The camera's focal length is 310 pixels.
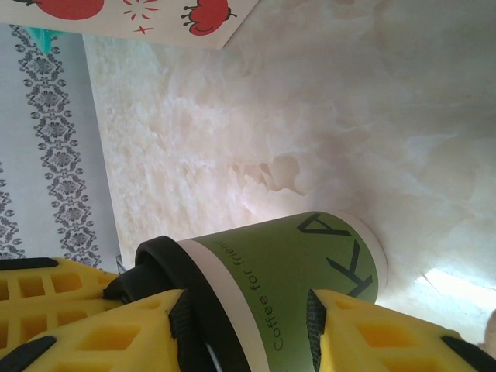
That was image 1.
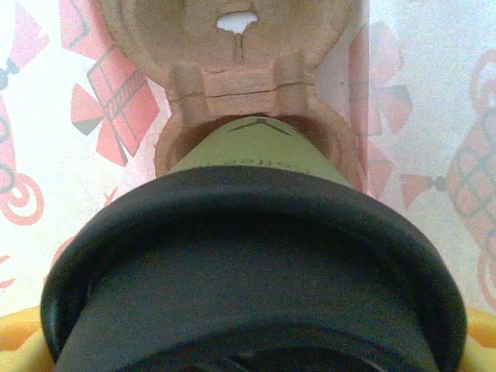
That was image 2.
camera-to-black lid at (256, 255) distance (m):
0.056
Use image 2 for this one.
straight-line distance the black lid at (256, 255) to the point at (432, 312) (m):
0.044
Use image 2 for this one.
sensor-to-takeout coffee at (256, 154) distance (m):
0.089
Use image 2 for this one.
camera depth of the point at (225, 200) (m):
0.058
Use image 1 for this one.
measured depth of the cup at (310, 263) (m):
0.129
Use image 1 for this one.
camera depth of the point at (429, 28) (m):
0.125
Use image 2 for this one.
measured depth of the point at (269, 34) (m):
0.160
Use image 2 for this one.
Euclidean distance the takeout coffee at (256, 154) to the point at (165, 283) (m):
0.047
